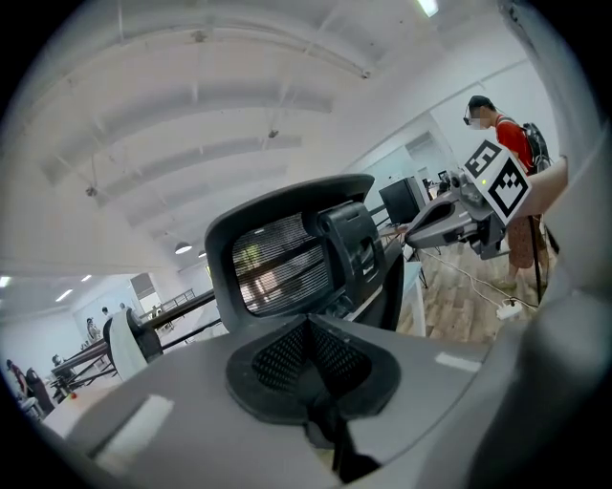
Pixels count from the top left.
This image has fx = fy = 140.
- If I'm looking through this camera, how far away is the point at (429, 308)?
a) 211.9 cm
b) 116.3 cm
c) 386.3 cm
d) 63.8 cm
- b
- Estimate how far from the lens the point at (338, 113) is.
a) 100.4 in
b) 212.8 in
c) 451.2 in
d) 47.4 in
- a
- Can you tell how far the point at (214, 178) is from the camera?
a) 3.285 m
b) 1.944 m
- a
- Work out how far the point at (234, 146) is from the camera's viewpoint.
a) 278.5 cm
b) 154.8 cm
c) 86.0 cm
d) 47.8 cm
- a
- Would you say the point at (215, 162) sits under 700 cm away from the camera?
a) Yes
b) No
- a
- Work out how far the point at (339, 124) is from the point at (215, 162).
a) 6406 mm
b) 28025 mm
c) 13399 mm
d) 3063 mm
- d
